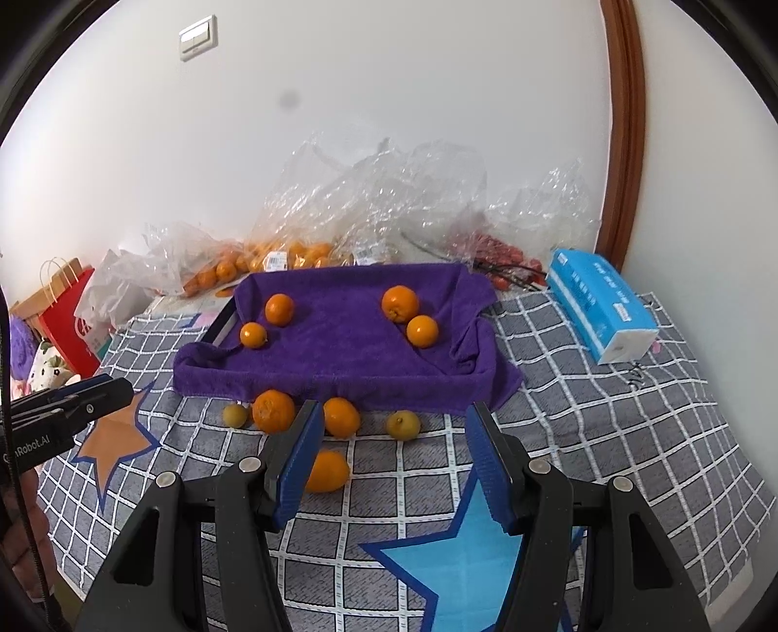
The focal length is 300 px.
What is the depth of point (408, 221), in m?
0.387
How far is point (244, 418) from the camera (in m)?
0.257
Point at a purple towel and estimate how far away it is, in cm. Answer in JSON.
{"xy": [339, 347], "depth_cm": 33.3}
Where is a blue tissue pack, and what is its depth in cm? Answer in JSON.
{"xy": [611, 321], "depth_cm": 24.9}
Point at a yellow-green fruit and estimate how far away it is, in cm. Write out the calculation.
Location: (403, 424)
Edges: (386, 425), (420, 425)
Apparent span = 420 - 386 = 34 px
Actual span ≈ 2.8 cm
Distance from the camera = focal length * actual span / apparent span = 300 * 2.8 / 34 = 24.7 cm
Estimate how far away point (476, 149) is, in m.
0.438
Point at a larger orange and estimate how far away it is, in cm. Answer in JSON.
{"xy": [274, 407], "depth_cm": 24.4}
